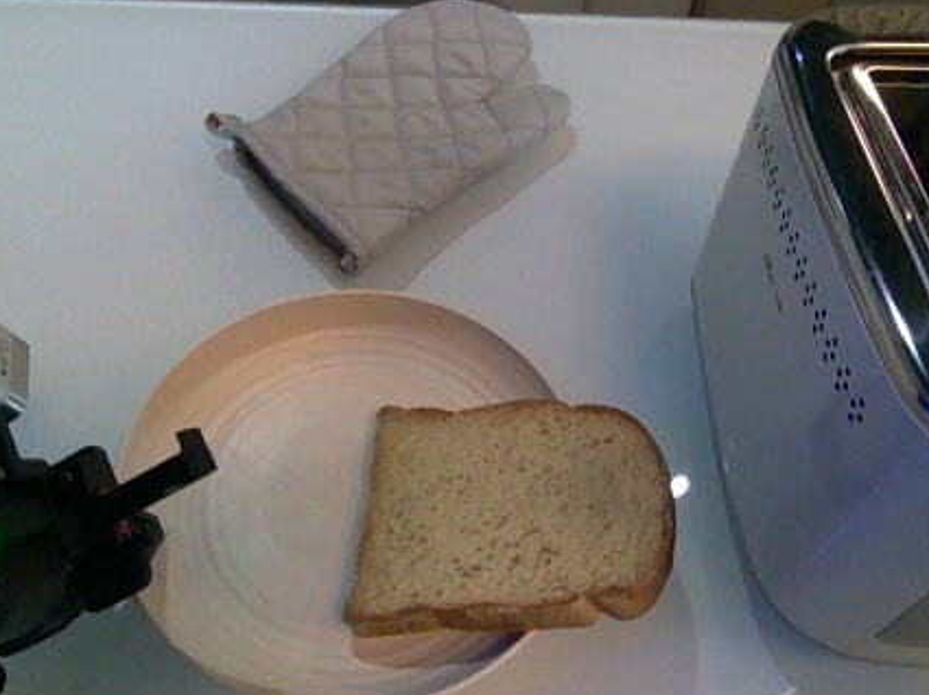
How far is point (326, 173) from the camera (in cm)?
54.5
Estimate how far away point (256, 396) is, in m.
0.46
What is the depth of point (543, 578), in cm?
36.5
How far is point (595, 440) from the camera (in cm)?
40.3
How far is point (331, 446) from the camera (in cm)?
45.8
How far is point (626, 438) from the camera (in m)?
0.40
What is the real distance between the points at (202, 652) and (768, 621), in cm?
25.5
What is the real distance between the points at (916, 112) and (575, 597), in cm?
26.1
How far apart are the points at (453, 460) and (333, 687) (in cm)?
11.6
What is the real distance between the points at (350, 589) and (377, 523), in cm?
3.3
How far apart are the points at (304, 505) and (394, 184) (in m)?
0.22
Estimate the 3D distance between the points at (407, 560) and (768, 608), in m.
0.16
